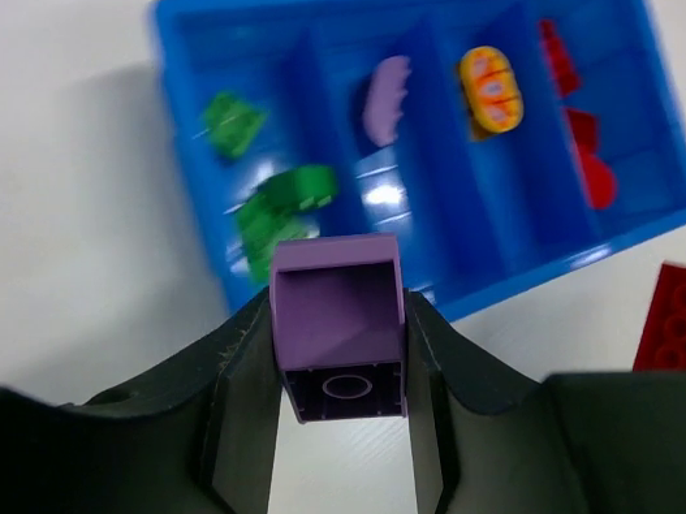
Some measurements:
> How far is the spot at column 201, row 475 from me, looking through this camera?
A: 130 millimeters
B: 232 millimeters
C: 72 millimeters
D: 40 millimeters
C: 72 millimeters
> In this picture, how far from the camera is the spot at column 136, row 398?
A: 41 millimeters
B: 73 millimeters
B: 73 millimeters
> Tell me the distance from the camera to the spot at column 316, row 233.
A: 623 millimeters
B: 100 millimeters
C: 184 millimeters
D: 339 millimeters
D: 339 millimeters
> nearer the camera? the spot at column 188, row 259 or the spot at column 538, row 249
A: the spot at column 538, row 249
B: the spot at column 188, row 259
B: the spot at column 188, row 259
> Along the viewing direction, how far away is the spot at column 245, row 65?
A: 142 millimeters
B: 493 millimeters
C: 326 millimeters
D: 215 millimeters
C: 326 millimeters
